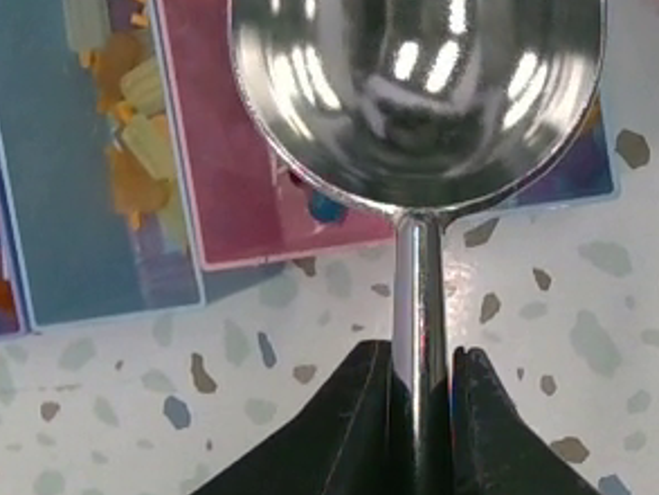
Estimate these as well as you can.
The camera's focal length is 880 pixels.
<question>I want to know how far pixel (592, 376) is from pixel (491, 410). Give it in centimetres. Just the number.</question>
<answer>25.1</answer>
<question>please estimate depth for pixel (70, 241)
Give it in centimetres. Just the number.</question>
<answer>36.6</answer>
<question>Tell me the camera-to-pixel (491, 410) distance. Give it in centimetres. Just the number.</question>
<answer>11.3</answer>
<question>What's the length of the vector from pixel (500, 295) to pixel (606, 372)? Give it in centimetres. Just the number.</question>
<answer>5.3</answer>
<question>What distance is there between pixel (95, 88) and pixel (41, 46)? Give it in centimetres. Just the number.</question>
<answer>3.1</answer>
